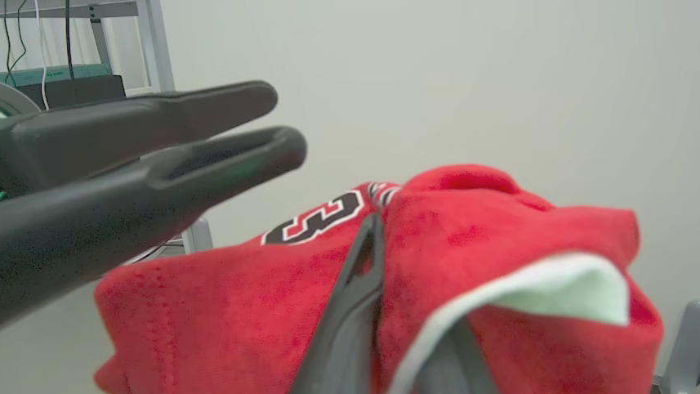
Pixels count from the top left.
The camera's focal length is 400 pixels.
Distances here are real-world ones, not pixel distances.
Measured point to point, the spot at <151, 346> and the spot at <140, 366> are 5 millimeters apart.
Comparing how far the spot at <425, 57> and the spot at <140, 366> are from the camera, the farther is the spot at <425, 57>.
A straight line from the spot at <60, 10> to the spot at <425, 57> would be 1019 millimeters long.
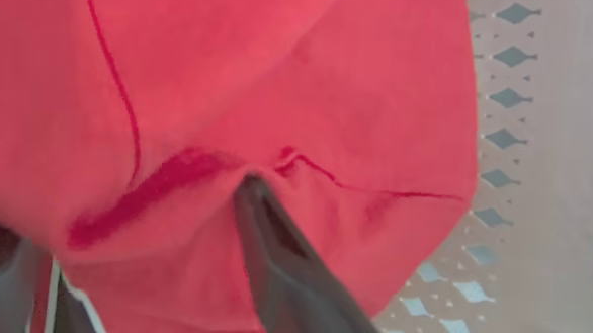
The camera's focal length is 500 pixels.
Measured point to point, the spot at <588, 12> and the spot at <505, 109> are 32 millimeters apart.
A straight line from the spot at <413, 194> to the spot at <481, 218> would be 40 millimeters long.
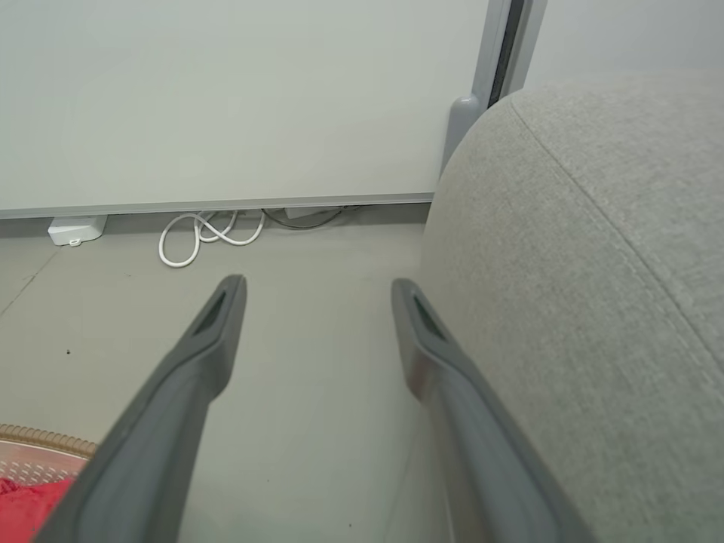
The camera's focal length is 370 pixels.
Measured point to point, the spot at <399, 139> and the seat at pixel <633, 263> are 489 millimeters apart.
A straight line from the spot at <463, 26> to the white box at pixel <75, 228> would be 744 millimeters long.
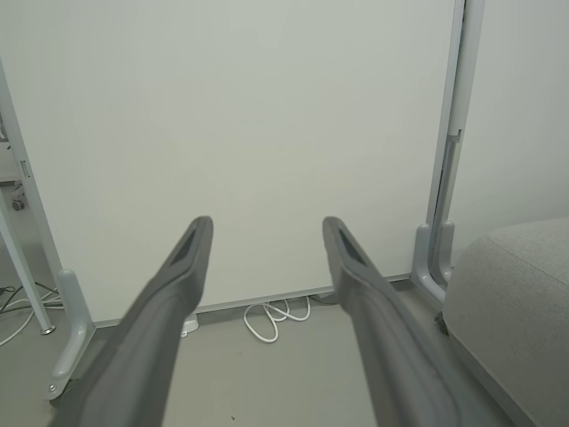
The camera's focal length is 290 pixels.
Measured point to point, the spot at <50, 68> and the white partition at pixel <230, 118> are 362 millimeters apart.
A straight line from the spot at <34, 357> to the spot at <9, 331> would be 185 millimeters long.
